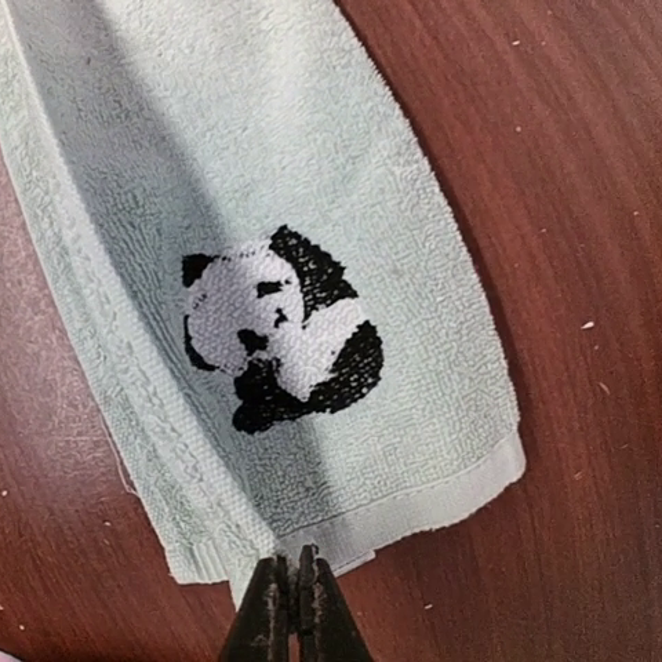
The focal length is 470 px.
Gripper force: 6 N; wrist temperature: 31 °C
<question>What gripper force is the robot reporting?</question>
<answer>The reported gripper force is 6 N.</answer>
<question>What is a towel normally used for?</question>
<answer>A towel is normally used for drying or wiping things.</answer>
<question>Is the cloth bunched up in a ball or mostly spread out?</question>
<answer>Mostly spread out</answer>
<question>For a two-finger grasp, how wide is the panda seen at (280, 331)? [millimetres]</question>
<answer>I'd put it at 52 mm.</answer>
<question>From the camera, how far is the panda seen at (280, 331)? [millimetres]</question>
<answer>It's 137 mm away.</answer>
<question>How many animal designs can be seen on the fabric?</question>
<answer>There is one animal design on the fabric.</answer>
